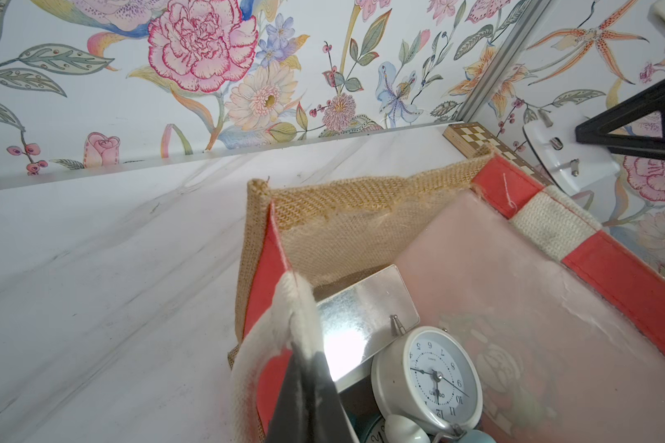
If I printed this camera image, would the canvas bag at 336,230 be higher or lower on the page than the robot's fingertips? higher
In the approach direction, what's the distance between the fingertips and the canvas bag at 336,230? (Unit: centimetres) about 9.6 cm
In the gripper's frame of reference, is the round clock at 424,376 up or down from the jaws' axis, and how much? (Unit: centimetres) down: 11.3 cm
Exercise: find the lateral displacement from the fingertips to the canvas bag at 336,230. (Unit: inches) right: 0.7 in
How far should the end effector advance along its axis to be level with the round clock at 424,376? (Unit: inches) about 2.9 in
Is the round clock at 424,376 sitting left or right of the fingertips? right
